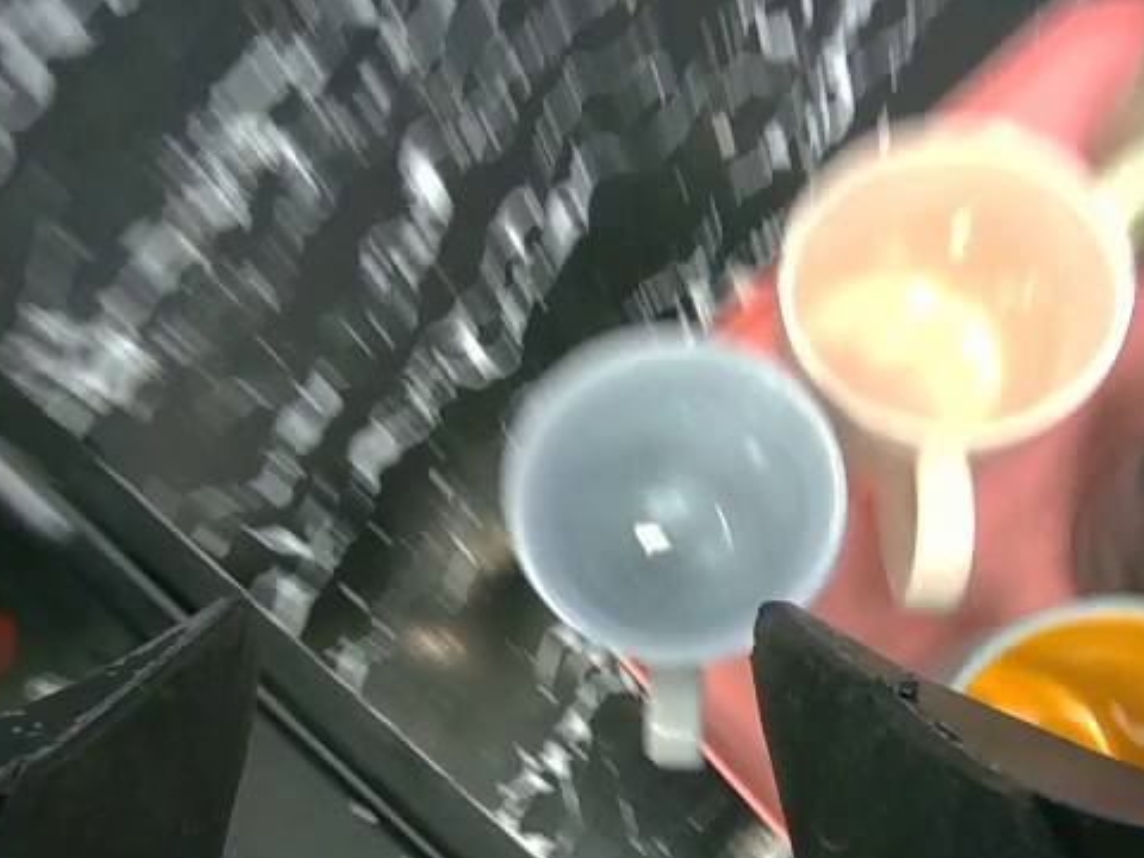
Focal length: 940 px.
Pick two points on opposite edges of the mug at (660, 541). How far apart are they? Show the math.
Real span ≈ 8.4 cm
Opposite edges: (557, 613), (827, 426)
Span in pixels = √((827 - 557)² + (613 - 426)²) = 328 px
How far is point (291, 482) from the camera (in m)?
0.371
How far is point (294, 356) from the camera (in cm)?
38.3
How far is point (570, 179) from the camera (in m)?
0.375
